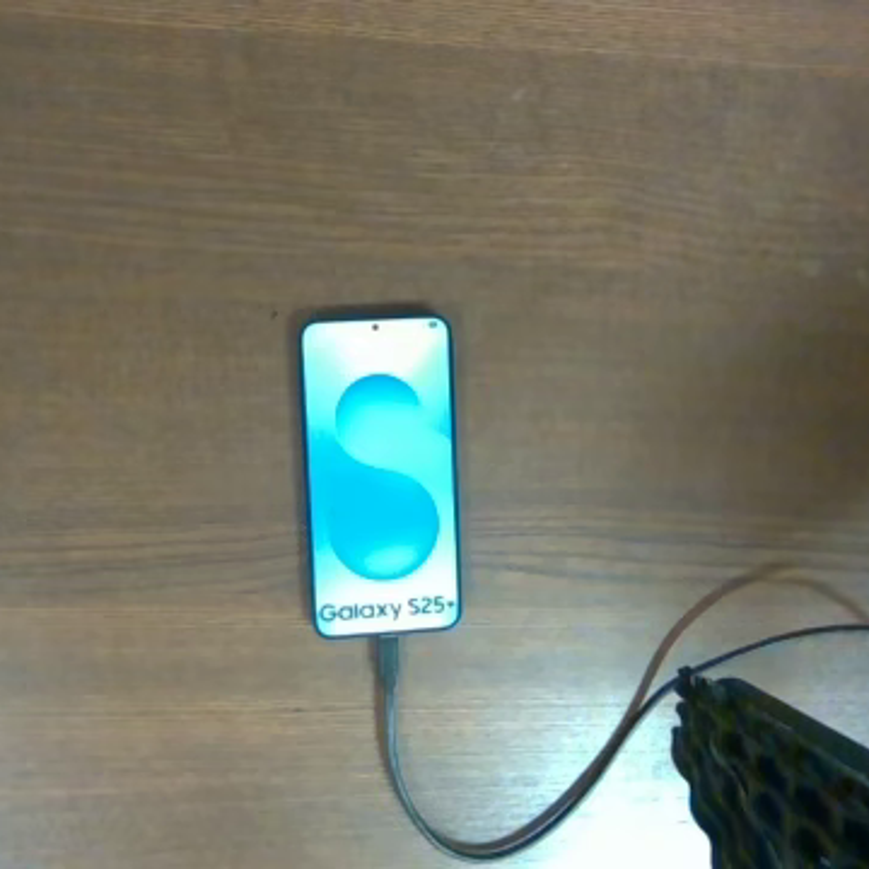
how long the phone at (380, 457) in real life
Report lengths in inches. 6.2
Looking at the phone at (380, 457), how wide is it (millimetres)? 74
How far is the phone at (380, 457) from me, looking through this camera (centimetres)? 38.9
